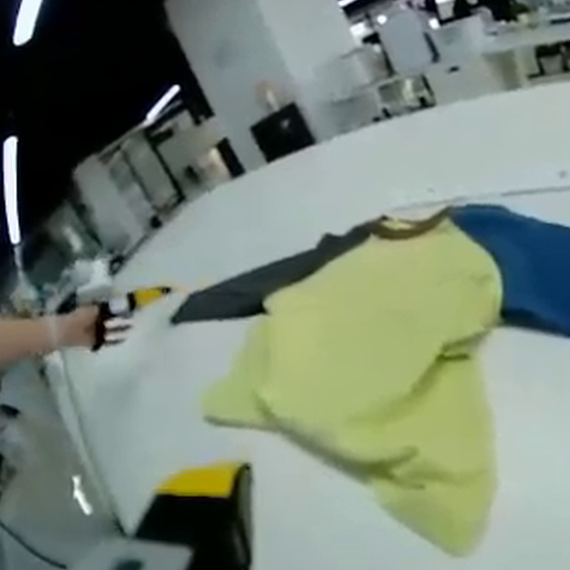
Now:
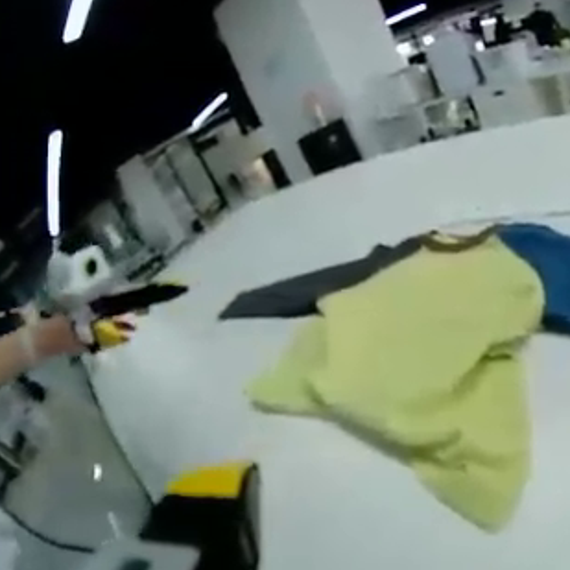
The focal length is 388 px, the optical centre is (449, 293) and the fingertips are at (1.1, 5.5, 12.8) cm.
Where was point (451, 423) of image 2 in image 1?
[405, 437]
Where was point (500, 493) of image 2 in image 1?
[464, 514]
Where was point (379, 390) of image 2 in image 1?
[329, 399]
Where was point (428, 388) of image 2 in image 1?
[381, 395]
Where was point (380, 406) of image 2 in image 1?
[331, 418]
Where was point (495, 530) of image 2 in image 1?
[462, 554]
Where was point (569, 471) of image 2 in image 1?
[538, 485]
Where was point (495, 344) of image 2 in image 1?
[450, 342]
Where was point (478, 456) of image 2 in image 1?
[437, 474]
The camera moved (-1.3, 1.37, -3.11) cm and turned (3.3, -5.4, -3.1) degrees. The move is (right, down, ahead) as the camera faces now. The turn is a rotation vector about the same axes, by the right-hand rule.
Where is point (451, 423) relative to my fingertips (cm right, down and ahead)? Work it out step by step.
Same point in image 1: (405, 437)
Lens distortion: small
With the camera's turn undone = (405, 437) rotated by (-3.3, 5.4, 3.1) degrees = (433, 460)
Disparity in y = 460 - 423 = 37 px
Pixels from centre = 460 - 293 = 167 px
Depth = (focal length * move down - pixels from centre * move ahead) / disparity = (388 * 1.37 - 167 * (-3.11)) / 37 = (531.56 - (-519.37)) / 37 = 1050.93 / 37 = 28.4 cm
Right of the camera ~ 0.1 cm
Down from the camera ~ 9.9 cm
From the fingertips = (right, down, depth) - fingertips = (0.1, 9.9, 28.4) - (1.1, 5.5, 12.8) = (-1.0, 4.4, 15.6) cm
Between the fingers? no
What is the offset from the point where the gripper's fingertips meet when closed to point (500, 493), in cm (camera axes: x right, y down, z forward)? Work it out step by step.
Same point in image 1: (464, 514)
Lens distortion: large, but it has little effect on this depth
With the camera's turn undone = (464, 514) rotated by (-3.3, 5.4, 3.1) degrees = (489, 548)
Disparity in y = 548 - 493 = 55 px
Pixels from centre = 548 - 293 = 255 px
Depth = (focal length * move down - pixels from centre * move ahead) / disparity = (388 * 1.37 - 255 * (-3.11)) / 55 = (531.56 - (-793.05)) / 55 = 1324.61 / 55 = 24.1 cm
Right of the camera ~ 3.5 cm
Down from the camera ~ 13.9 cm
From the fingertips = (right, down, depth) - fingertips = (3.5, 13.9, 24.1) - (1.1, 5.5, 12.8) = (2.4, 8.4, 11.3) cm
Between the fingers? no
